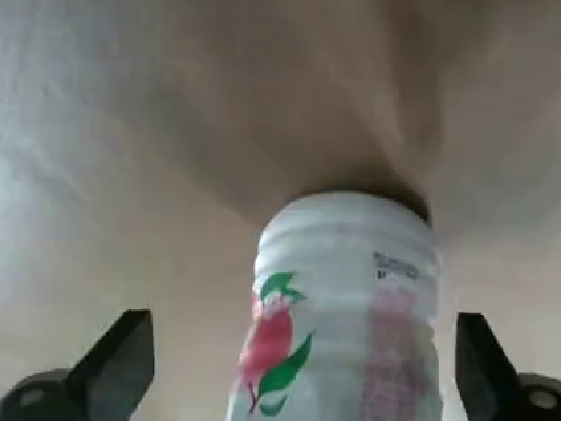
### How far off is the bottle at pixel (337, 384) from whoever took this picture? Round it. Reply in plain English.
About 5 in from the camera.

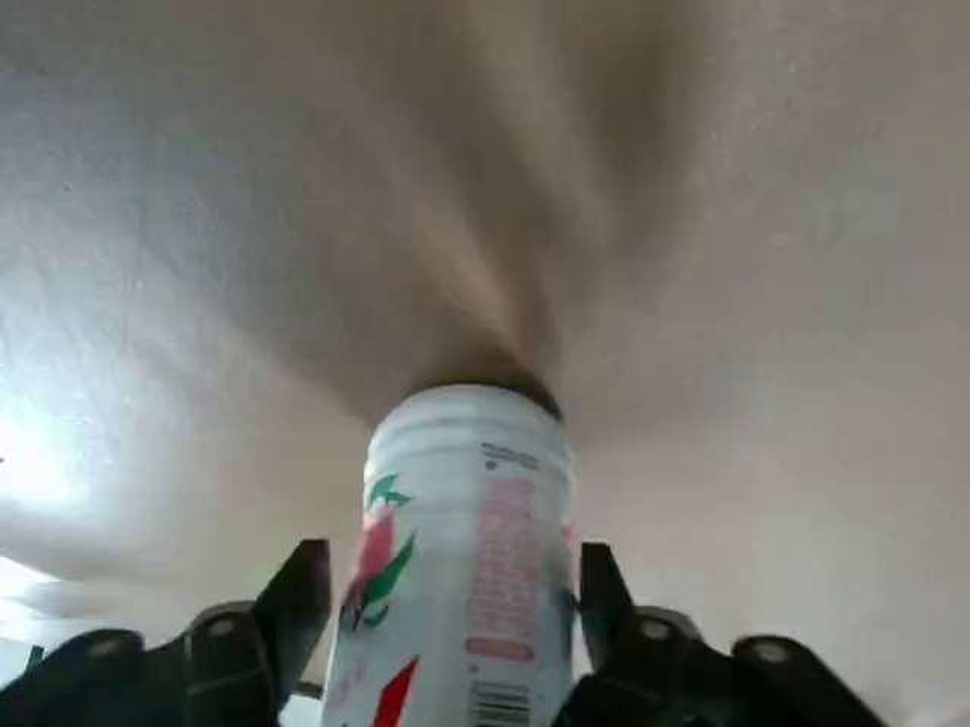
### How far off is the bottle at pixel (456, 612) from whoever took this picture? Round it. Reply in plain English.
About 5 in from the camera.

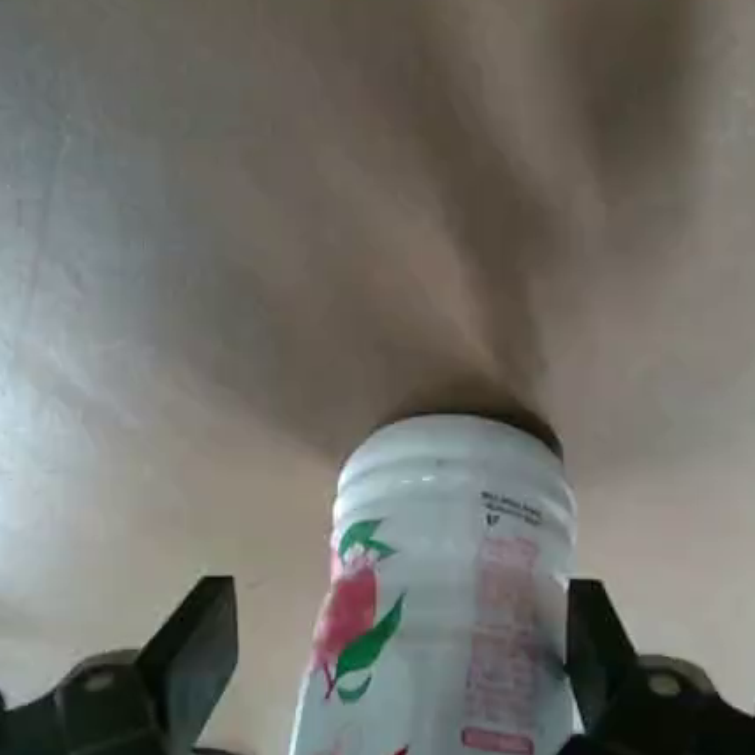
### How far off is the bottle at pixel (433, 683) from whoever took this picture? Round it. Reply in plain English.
About 5 in from the camera.

